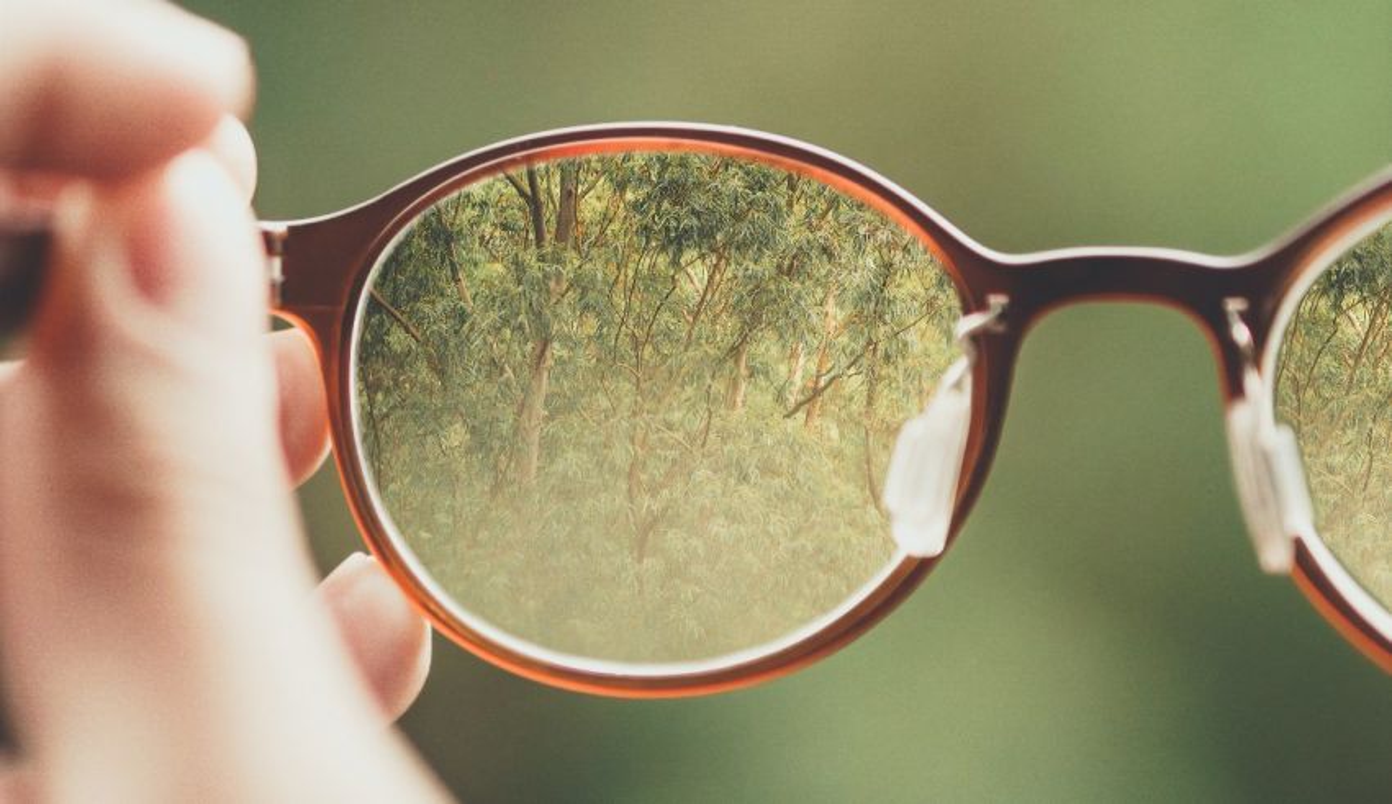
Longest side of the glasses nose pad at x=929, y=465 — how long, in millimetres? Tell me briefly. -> About 15 mm, I think.
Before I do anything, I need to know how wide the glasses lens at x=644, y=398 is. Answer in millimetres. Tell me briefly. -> Somewhere near 50 mm.
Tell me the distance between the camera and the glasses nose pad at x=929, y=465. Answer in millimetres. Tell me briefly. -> Maybe 100 mm.
